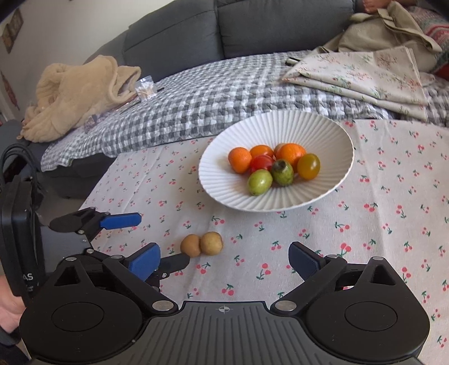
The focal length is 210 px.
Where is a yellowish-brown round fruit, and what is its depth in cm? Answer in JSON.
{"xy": [211, 243], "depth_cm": 23.5}
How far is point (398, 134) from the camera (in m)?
0.242
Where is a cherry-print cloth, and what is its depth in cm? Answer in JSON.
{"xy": [390, 208], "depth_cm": 19.5}
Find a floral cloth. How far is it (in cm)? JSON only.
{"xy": [384, 79], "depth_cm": 30.1}
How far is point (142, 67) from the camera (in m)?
0.904
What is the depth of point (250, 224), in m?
0.258
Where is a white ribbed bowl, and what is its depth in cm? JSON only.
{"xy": [323, 138], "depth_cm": 27.9}
